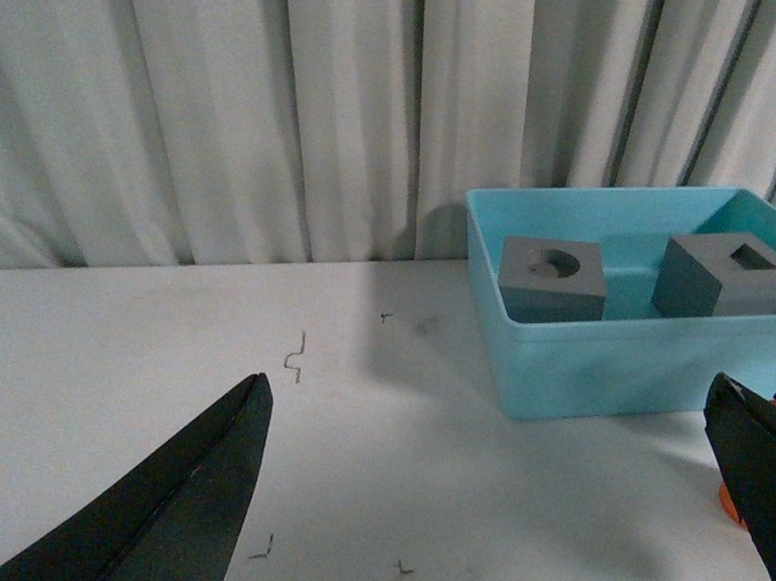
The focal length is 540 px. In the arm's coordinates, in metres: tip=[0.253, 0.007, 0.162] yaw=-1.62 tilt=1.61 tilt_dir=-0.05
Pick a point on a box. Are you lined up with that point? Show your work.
Box: pixel (645, 354)
Spot straight below the gripper: below the image
Error right in the image ≈ 0.153 m
Error up in the image ≈ 0.232 m
Image right, in the arm's axes = (cos(yaw), sin(yaw)) = (cos(-1.62), sin(-1.62)) = (-0.049, -0.999)
Image up, in the arm's axes = (-sin(yaw), cos(yaw)) = (0.999, -0.049)
Move = error right × image right + error up × image up = 0.153 × (-0.049, -0.999) + 0.232 × (0.999, -0.049) = (0.224, -0.164) m
Goal = tip + move = (0.253, 0.007) + (0.224, -0.164) = (0.477, -0.157) m
Length of the move = √(0.224² + (-0.164)²) = 0.278 m
Lined up (within 0.02 m)? 0.278 ≥ 0.02, so no
